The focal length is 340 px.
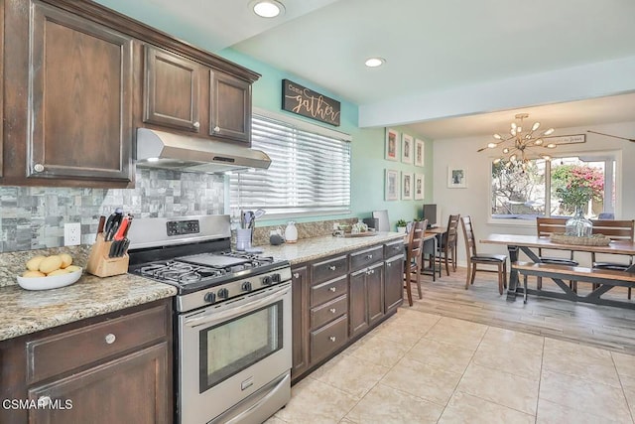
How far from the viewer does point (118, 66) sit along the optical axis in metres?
1.68

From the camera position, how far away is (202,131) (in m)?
2.10

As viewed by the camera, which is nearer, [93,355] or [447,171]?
[93,355]

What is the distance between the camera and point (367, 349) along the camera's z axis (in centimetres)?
290

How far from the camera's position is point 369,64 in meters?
3.01

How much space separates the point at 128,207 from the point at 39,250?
48 centimetres

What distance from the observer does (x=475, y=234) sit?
649cm

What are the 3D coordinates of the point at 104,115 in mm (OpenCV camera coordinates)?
(-1037, -469, 1635)

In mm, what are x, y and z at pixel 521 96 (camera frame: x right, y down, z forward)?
(2023, -1142, 3328)

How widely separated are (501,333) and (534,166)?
394 centimetres

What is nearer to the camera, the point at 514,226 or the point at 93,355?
the point at 93,355

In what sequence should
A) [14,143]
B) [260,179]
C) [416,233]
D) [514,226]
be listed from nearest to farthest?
[14,143] → [260,179] → [416,233] → [514,226]

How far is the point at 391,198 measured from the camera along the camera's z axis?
5090 millimetres

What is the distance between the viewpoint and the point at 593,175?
5.52 meters

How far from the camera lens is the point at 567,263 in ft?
14.4

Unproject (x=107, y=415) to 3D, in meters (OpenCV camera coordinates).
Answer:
(-0.82, 0.80, 1.32)

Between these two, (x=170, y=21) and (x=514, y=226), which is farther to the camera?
(x=514, y=226)

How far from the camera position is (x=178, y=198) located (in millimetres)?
2271

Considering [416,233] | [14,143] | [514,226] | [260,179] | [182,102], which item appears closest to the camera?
[14,143]

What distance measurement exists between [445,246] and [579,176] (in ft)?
8.27

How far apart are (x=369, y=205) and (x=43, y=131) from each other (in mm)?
3673

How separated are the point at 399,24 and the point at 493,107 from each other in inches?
67.6

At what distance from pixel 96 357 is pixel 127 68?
4.49ft
